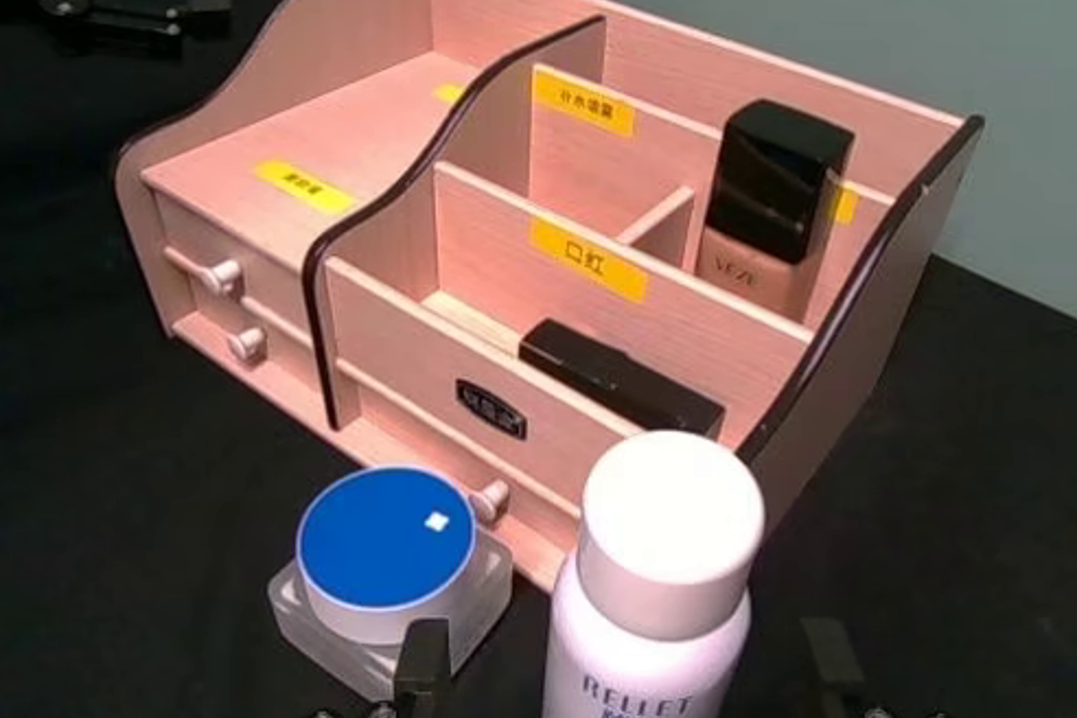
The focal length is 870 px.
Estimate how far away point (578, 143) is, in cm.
35.6
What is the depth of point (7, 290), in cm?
41.2
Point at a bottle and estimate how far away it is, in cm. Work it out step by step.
Pixel: (644, 618)
Endpoints: (553, 618), (741, 647)
Span in pixels = √((741 - 553)² + (647 - 618)²) = 190 px
Real span ≈ 3.9 cm
Distance = focal length × real span / span in pixels = 870 × 3.9 / 190 = 17.9 cm
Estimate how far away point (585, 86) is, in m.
0.339
